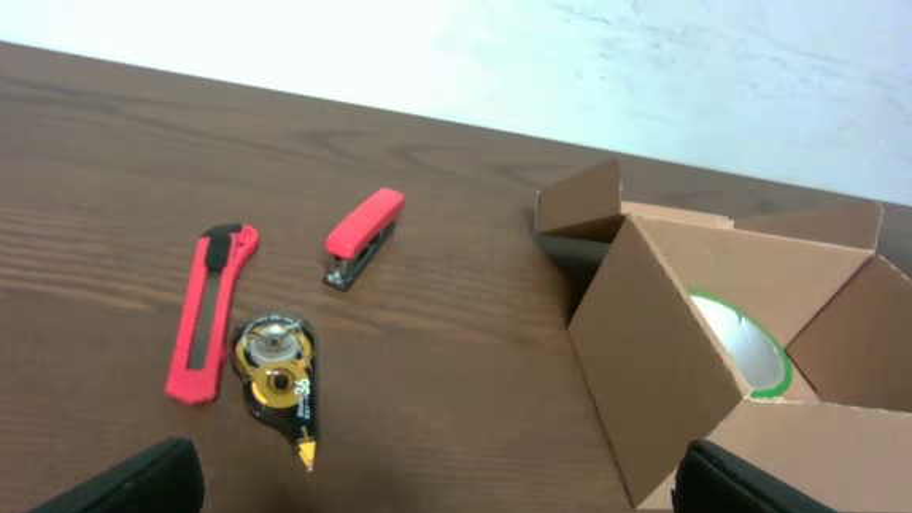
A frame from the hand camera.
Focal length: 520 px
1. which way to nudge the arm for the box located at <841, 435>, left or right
right
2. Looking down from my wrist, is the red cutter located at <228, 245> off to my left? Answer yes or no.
yes
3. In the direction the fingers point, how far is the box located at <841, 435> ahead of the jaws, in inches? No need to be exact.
4in
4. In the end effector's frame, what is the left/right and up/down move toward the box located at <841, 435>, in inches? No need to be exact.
right by 7in, down by 4in
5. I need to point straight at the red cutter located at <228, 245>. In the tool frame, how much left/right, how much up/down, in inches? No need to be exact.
left by 5in, down by 2in
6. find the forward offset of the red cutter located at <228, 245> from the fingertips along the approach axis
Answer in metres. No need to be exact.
0.25m
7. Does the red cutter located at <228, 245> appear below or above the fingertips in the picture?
above
